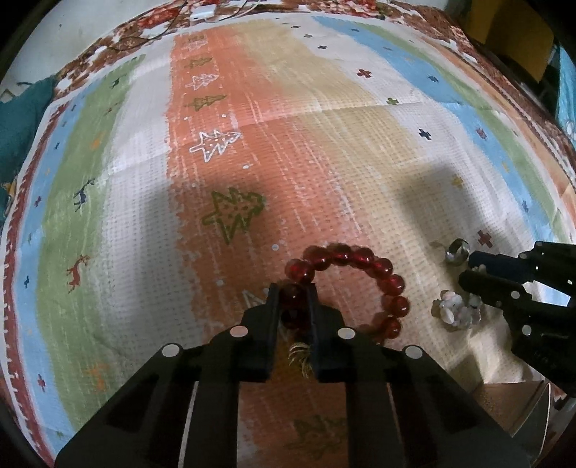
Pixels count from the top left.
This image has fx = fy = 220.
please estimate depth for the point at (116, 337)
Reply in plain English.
Looking through the camera, the point at (116, 337) is about 9.9 cm away.

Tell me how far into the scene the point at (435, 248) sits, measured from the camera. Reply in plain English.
The distance from the camera to the point at (435, 248) comes out to 13.2 cm.

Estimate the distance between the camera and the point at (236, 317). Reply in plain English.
The depth of the point at (236, 317) is 11.3 cm.

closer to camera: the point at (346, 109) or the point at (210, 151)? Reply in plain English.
Depth-wise, of the point at (346, 109) and the point at (210, 151), the nearer is the point at (210, 151).

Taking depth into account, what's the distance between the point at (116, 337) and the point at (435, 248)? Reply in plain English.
The actual distance between the point at (116, 337) and the point at (435, 248) is close to 22.4 cm.

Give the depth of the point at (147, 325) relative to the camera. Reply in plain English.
The point at (147, 325) is at a depth of 10.5 cm.

